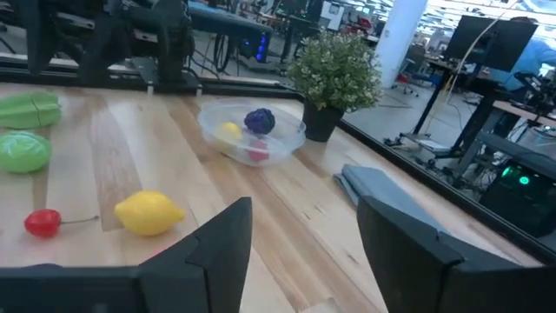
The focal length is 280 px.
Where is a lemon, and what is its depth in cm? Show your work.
Location: (148, 213)
Opposite edges: (136, 192), (161, 232)
Apparent size = √((161 − 136)² + (232 − 192)²) = 47 px
Real size ≈ 4.6 cm
Distance from the camera = focal length × real size ÷ apparent size = 280 × 4.6 ÷ 47 = 27.4 cm
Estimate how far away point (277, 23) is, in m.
4.029
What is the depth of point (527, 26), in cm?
262.1
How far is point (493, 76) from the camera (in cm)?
287.2
